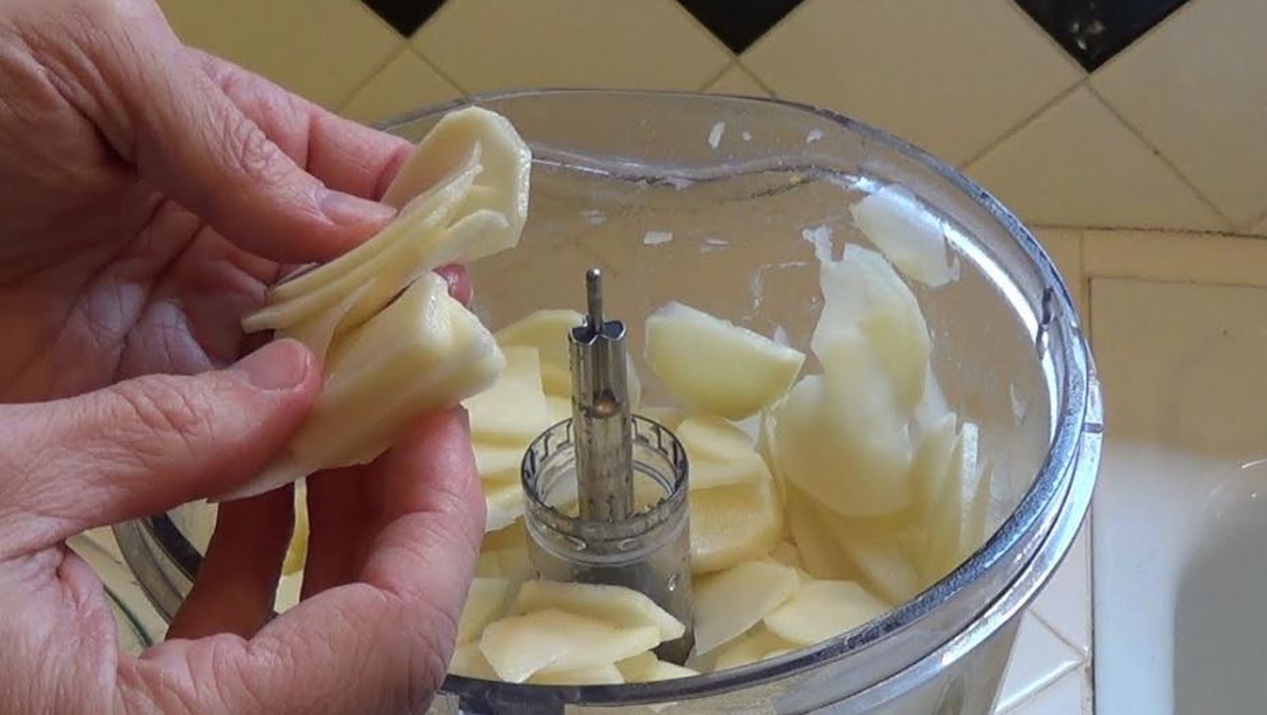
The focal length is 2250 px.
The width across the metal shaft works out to 1.6cm.
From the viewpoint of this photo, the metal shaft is 66.5cm away.
